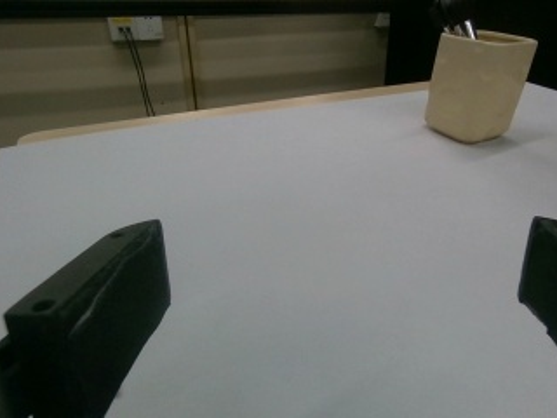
Give your best guess for how wide the cup is. In centimetres, please. Just the number.
9.6
